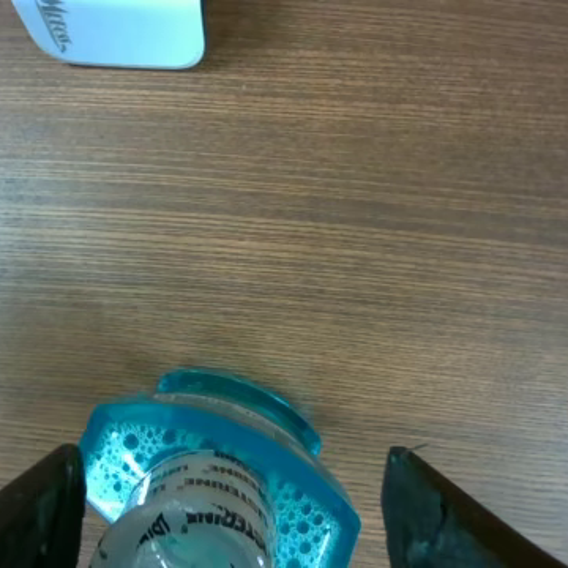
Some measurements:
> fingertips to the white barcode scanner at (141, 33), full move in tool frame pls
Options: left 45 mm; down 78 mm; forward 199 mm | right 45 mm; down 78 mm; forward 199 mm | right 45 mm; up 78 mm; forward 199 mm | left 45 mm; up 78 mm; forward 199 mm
left 45 mm; up 78 mm; forward 199 mm
